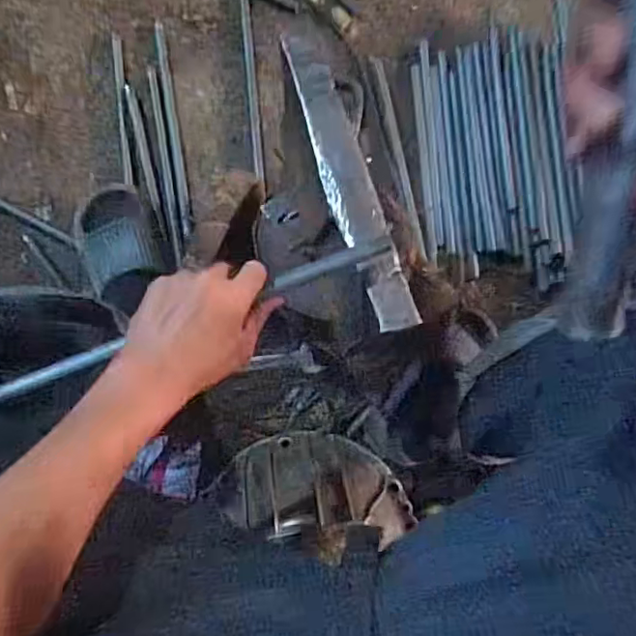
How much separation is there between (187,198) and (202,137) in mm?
100

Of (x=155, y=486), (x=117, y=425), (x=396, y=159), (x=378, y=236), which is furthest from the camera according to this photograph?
(x=396, y=159)

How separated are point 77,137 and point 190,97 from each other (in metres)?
0.18

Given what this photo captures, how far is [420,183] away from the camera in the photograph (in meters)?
0.89

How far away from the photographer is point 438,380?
808 mm

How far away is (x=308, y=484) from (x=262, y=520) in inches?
2.98

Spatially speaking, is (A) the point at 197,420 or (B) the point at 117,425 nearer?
(B) the point at 117,425

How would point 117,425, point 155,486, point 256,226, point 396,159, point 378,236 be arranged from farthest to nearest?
point 396,159
point 155,486
point 256,226
point 378,236
point 117,425

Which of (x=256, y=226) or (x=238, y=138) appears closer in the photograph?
(x=256, y=226)

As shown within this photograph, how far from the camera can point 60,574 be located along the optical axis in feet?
1.05

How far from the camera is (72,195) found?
2.710 feet

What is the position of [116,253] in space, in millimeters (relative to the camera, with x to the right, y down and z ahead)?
(-273, -87, 768)

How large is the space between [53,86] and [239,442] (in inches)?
23.40

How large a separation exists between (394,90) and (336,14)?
0.506 feet

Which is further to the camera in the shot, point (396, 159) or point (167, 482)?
point (396, 159)

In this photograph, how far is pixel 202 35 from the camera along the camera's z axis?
88.1 centimetres

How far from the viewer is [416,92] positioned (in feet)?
2.98

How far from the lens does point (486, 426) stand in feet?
2.06

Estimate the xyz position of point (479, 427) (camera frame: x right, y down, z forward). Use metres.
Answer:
(0.181, 0.123, 0.634)

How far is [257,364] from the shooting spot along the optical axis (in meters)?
0.85

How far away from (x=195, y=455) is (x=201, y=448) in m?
0.01

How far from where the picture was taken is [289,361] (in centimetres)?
85.4

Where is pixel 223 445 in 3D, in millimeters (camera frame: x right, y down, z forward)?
(-139, 187, 835)
